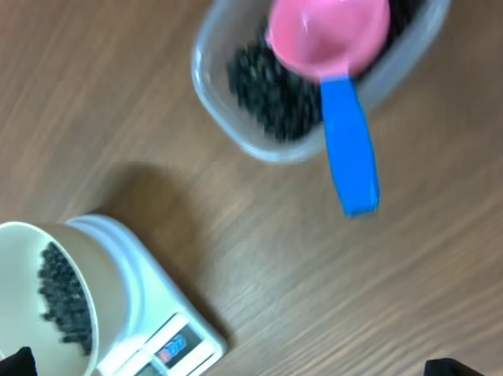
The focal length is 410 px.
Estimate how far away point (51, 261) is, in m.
0.44
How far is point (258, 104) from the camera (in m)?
0.30
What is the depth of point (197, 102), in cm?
37.3
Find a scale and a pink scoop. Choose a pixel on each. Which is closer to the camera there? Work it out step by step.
Scale: pixel (169, 346), depth ~ 41.9 cm
Pink scoop: pixel (327, 33), depth ~ 25.6 cm
Comparison: 25.6 < 41.9
Closer: pink scoop
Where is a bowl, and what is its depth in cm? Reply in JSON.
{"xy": [9, 302], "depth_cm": 43.3}
